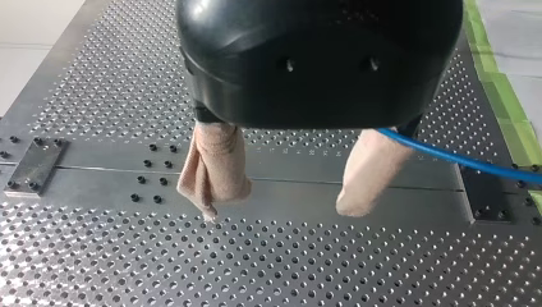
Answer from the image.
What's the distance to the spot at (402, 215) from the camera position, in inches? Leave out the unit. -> 20
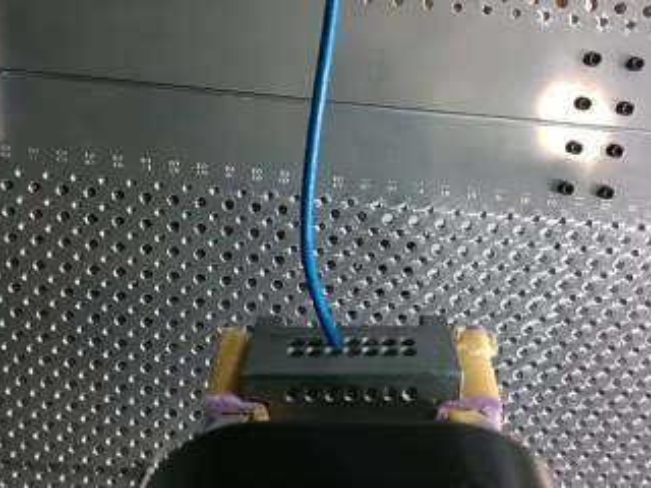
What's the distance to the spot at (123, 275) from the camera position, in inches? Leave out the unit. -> 19
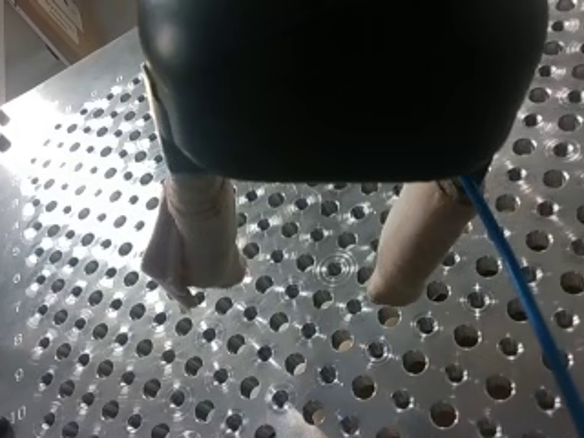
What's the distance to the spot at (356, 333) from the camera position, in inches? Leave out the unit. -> 8
